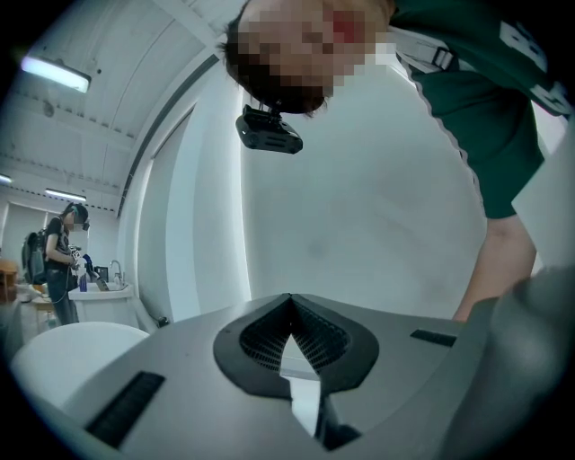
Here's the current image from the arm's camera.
[INFO] shallower of the surface at column 223, row 265 and the surface at column 380, row 170: surface at column 380, row 170
[INFO] shallower of the surface at column 176, row 257 and the surface at column 396, row 159: surface at column 396, row 159
[INFO] shallower of the surface at column 361, row 211 and the surface at column 222, row 216: surface at column 361, row 211
[INFO] distance from camera to the surface at column 260, row 218 (mm): 413
[INFO] measured distance the surface at column 396, row 159 to the surface at column 223, row 265 (mm): 550
